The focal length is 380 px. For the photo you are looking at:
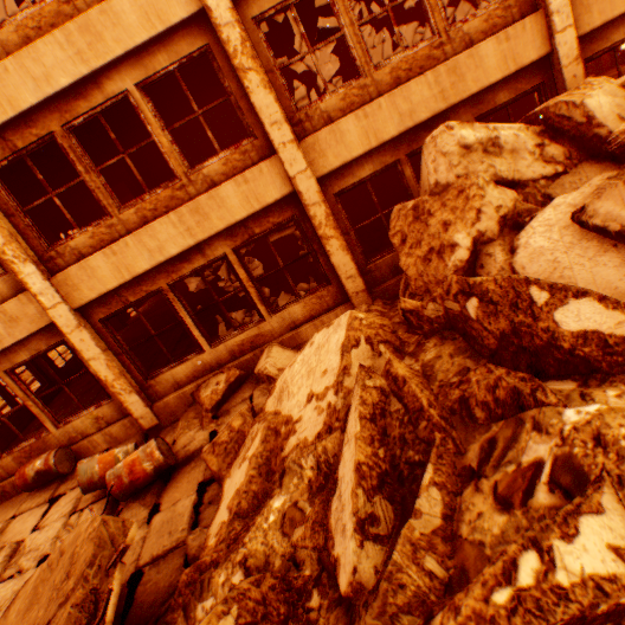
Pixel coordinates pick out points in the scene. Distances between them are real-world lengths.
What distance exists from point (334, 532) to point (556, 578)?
1.66 m

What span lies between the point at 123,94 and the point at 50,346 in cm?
477

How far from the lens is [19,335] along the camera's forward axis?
6.94m

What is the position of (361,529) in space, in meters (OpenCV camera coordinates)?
(0.37, 1.63, 2.90)

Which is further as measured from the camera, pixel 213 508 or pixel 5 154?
pixel 5 154

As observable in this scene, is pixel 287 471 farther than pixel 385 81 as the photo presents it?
No

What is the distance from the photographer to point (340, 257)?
7127 millimetres

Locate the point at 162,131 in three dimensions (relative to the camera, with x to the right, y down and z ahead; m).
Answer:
(-2.52, -3.04, 6.24)

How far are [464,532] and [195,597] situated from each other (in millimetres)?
2598

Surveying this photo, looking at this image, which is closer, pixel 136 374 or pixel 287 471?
pixel 287 471

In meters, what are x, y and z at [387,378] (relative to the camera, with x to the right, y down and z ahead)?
(0.70, 0.61, 3.59)

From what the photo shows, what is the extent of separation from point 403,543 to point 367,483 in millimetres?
850

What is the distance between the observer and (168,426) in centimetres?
785

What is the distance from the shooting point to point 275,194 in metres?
6.67

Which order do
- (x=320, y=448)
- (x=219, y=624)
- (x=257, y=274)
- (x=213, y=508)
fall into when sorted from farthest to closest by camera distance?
(x=257, y=274) → (x=213, y=508) → (x=320, y=448) → (x=219, y=624)

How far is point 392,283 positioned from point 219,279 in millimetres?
8979

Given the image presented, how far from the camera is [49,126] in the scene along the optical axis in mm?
5999

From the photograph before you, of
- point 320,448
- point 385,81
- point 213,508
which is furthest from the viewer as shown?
point 385,81

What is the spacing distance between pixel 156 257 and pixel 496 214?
553 cm

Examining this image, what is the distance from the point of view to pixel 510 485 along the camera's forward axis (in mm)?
2550

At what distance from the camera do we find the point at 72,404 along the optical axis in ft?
34.7

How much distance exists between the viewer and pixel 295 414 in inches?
176

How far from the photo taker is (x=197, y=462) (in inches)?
241
